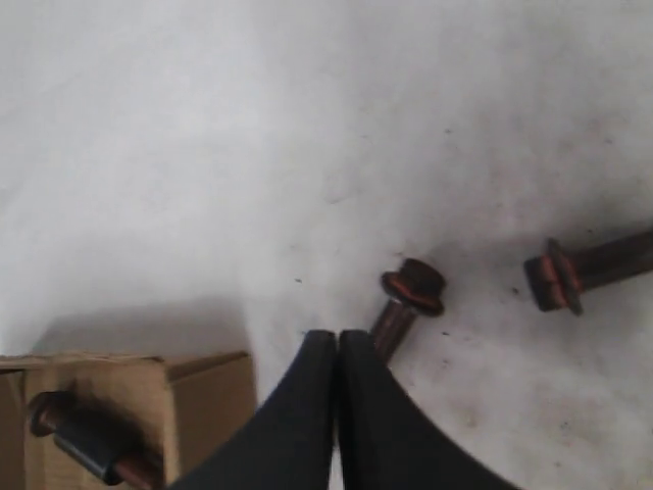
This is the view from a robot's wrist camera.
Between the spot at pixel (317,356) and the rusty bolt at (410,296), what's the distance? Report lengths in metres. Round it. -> Roughly 0.05 metres in a straight line.
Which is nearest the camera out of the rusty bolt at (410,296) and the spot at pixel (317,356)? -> Should be the spot at pixel (317,356).
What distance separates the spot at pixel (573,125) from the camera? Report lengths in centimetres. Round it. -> That's 14 centimetres.
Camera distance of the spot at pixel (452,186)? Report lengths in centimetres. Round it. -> 16 centimetres, roughly.
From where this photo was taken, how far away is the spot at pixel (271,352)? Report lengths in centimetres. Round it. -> Somewhere near 19 centimetres.
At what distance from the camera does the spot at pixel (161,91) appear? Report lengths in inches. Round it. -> Roughly 9 inches.
